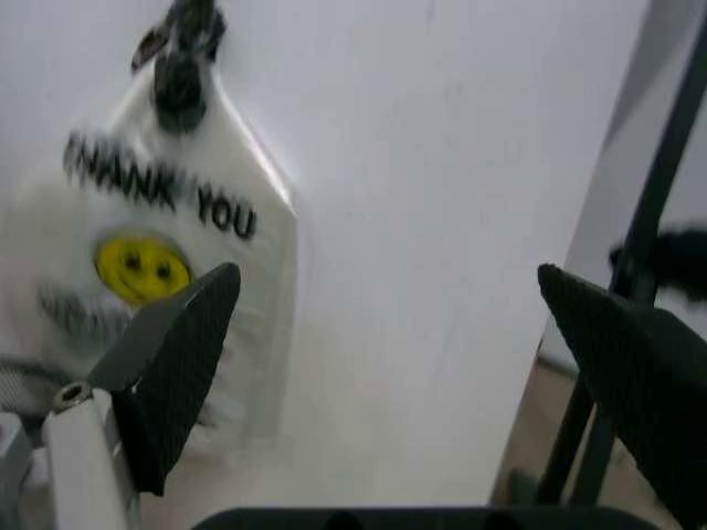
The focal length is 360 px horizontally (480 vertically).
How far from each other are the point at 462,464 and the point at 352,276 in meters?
0.248

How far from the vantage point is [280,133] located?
448 millimetres

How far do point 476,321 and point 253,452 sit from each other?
0.330 metres

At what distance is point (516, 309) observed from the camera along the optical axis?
46.8cm

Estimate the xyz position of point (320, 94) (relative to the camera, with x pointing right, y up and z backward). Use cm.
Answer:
(-3.5, 16.0, -44.2)

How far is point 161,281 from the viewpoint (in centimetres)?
45.5

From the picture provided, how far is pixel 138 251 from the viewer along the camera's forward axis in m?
0.444

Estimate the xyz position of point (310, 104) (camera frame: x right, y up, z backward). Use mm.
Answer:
(-47, 151, -444)

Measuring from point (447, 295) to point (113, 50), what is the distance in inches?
18.94

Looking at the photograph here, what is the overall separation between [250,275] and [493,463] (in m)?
0.380

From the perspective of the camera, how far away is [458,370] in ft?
1.569

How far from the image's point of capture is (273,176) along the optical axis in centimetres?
43.1

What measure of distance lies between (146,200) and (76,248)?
0.286 feet

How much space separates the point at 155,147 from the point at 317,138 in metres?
0.195

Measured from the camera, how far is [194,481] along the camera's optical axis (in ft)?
1.643

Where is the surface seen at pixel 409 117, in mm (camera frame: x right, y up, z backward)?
(74, 139, -443)

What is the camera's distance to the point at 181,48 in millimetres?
414

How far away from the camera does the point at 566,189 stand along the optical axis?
0.450 meters
